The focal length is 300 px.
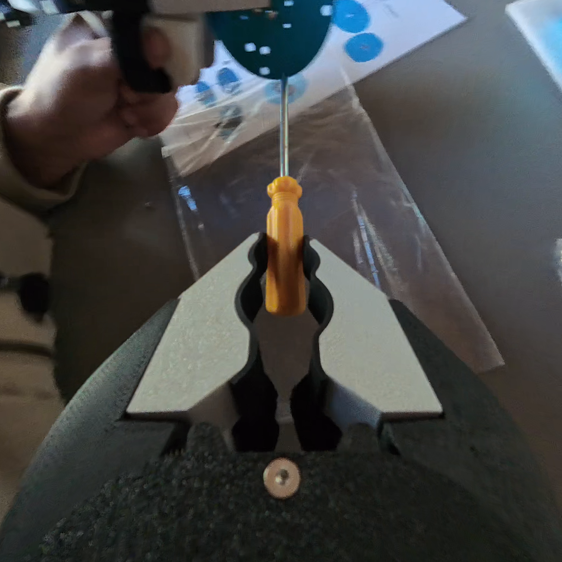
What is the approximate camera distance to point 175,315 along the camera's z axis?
3.51 inches

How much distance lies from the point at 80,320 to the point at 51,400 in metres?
0.07

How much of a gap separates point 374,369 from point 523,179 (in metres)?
0.22

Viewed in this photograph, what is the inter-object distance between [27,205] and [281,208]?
255mm

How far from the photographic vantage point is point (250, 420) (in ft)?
0.65

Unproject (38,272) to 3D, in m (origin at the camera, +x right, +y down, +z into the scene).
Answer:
(-0.197, -0.008, 0.249)

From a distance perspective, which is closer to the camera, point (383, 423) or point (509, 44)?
point (383, 423)

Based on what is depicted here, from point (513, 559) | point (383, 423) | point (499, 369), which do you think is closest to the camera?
point (513, 559)

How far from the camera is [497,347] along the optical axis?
0.595ft

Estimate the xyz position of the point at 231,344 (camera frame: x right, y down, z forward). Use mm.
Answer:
(-13, 17, 80)

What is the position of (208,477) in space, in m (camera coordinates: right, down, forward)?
(-0.012, 0.032, 0.051)

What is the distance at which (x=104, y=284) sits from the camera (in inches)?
9.90

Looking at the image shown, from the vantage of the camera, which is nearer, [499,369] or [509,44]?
[499,369]

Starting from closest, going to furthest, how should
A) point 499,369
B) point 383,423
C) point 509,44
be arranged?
point 383,423, point 499,369, point 509,44

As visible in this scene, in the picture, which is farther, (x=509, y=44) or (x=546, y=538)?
(x=509, y=44)

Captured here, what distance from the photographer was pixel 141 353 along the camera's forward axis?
7.8cm

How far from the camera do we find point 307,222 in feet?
0.76

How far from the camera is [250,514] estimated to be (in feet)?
0.15

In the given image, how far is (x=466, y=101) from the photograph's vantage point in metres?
0.23

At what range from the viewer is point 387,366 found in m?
0.07

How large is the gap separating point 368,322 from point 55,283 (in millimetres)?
279

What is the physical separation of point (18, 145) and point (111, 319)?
0.16 m

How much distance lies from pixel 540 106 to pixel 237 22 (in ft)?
0.75
